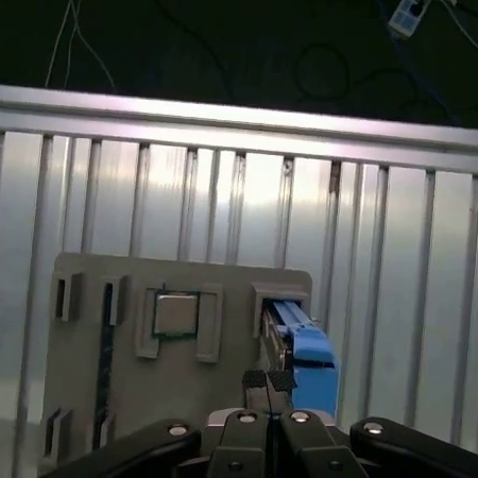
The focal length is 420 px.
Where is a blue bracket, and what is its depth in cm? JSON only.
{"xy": [316, 366], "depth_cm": 18.9}
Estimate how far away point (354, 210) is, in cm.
35.4
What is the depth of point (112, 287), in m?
0.322
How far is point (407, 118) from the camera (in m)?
1.192
